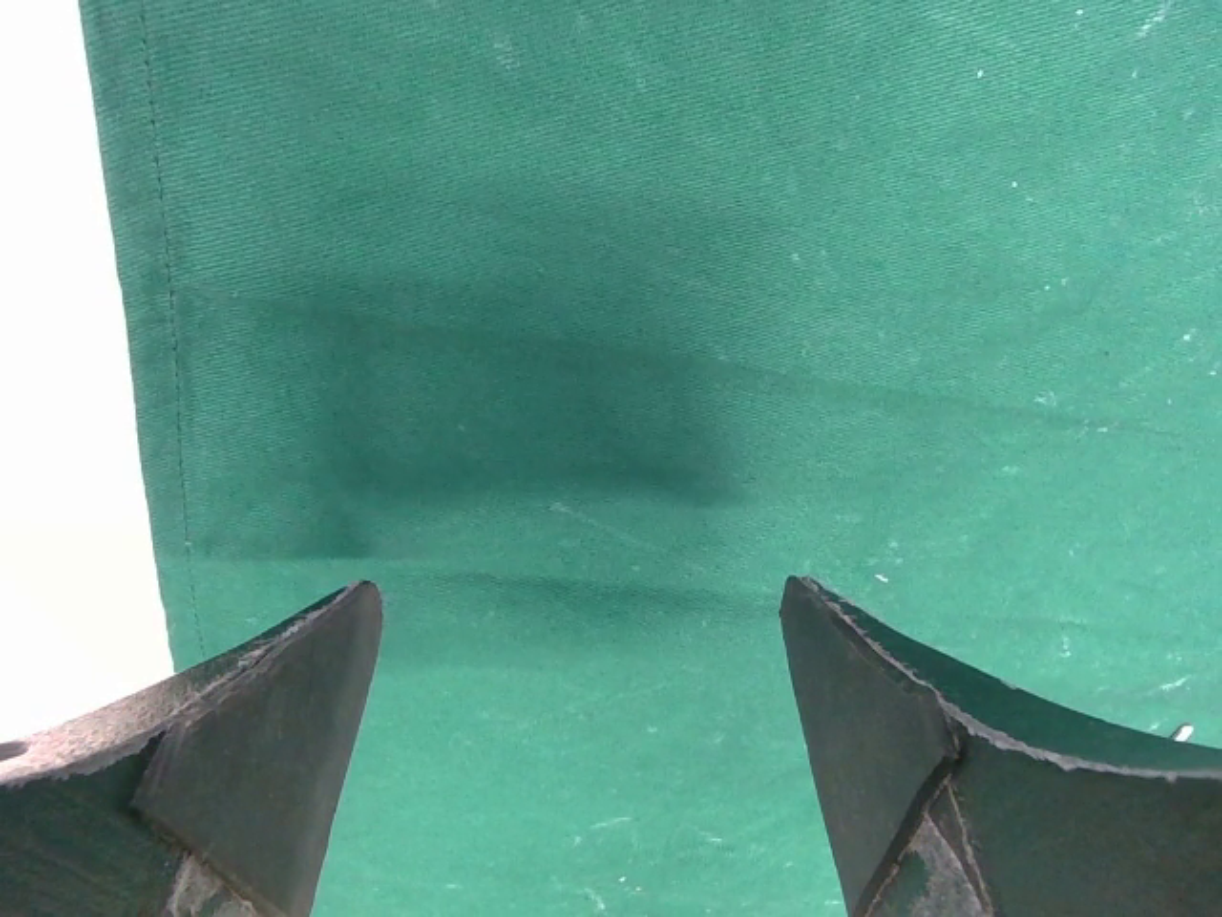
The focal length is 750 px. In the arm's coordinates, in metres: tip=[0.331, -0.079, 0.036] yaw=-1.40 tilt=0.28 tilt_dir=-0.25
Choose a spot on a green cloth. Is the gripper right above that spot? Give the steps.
Green cloth: at (569, 323)
Where the gripper would land: (575, 528)
Error right in the picture ≈ -0.001 m
Error up in the picture ≈ 0.048 m
Picture right, in the arm's axes = (cos(yaw), sin(yaw)) = (cos(-1.40), sin(-1.40)) = (0.170, -0.985)
Picture up, in the arm's axes = (-sin(yaw), cos(yaw)) = (0.985, 0.170)
Move = error right × picture right + error up × picture up = -0.001 × (0.170, -0.985) + 0.048 × (0.985, 0.170) = (0.047, 0.009) m
Goal = tip + move = (0.331, -0.079) + (0.047, 0.009) = (0.378, -0.070) m
Distance to move = √(0.047² + 0.009²) = 0.048 m
Lined up (within 0.02 m)? 0.048 ≥ 0.02, so no
